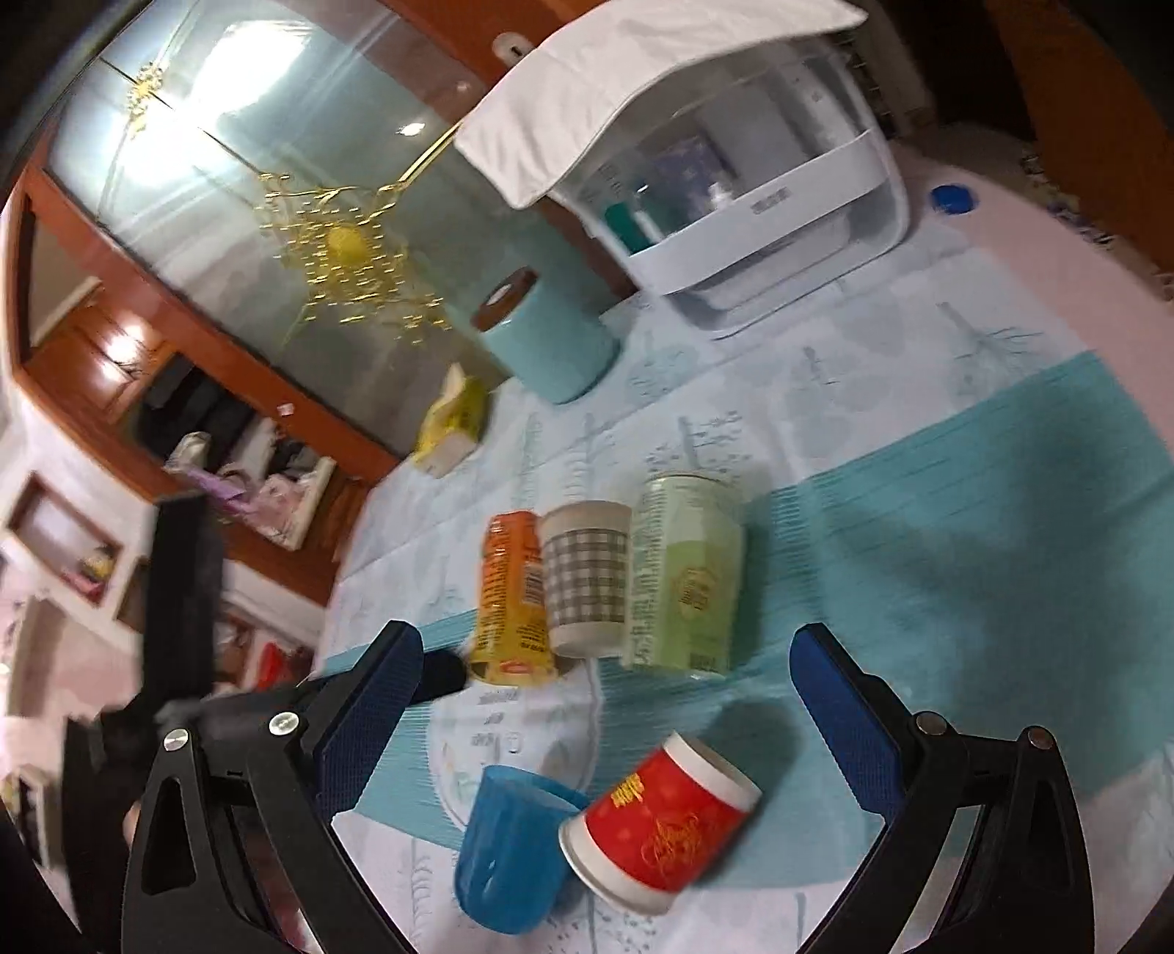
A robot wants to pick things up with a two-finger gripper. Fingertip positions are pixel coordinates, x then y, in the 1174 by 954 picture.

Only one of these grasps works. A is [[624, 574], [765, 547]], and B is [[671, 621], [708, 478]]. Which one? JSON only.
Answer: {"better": "A", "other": "finger_hits_object"}

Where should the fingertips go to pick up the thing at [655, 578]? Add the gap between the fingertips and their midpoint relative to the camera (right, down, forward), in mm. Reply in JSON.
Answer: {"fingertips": [[623, 577], [765, 562]], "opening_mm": 90, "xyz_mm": [44, 36, 241]}

